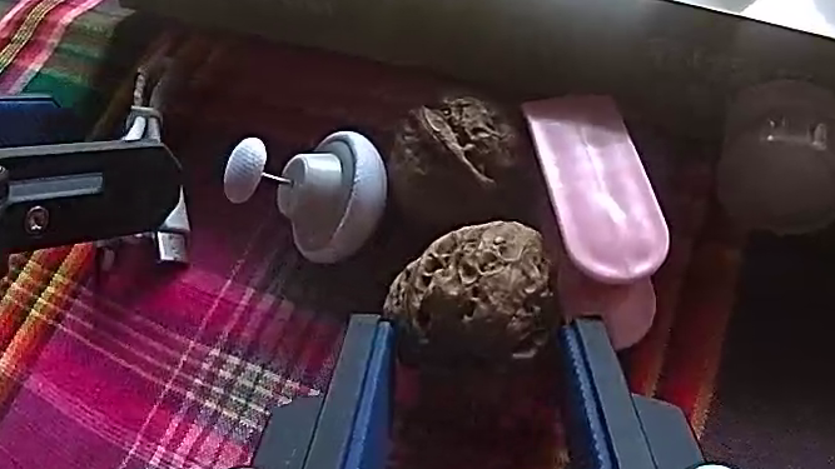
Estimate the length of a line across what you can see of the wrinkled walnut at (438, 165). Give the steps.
Physical size ≈ 2.7 cm
Edges: (388, 174), (529, 149)
Size in pixels = √((529 - 388)² + (174 - 149)²) = 143 px
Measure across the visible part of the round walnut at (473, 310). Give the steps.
Physical size ≈ 2.2 cm
Edges: (456, 230), (484, 362)
Size in pixels = √((484 - 456)² + (362 - 230)²) = 135 px
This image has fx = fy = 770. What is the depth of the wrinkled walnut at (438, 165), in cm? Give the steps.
Depth = focal length × physical size / size in pixels = 770 × 2.7 / 143 = 14.5 cm
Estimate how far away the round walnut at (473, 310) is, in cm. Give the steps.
Depth = focal length × physical size / size in pixels = 770 × 2.2 / 135 = 12.5 cm
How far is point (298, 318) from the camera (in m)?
0.146
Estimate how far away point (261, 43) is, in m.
0.199
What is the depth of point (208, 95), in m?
0.188
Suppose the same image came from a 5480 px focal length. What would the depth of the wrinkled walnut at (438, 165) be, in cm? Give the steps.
Depth = focal length × physical size / size in pixels = 5480 × 2.7 / 143 = 103.5 cm
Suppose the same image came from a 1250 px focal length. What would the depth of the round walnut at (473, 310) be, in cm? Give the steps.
Depth = focal length × physical size / size in pixels = 1250 × 2.2 / 135 = 20.4 cm
